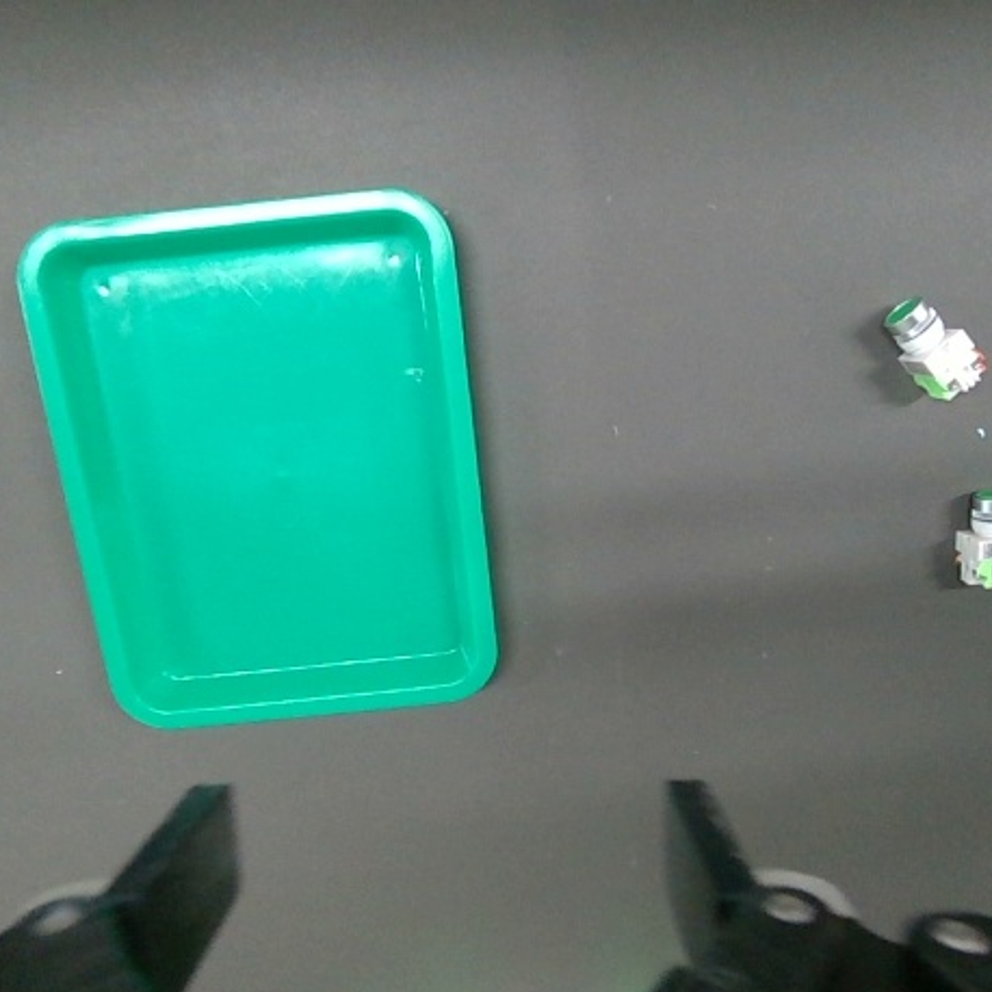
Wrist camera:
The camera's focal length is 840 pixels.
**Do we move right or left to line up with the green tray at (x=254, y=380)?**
Confirmed: left.

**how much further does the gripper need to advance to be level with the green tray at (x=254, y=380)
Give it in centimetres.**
About 39.4 centimetres along the axis.

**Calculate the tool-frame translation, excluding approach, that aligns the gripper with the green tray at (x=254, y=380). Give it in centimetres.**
Move the gripper 15.4 centimetres left and 12.5 centimetres up.

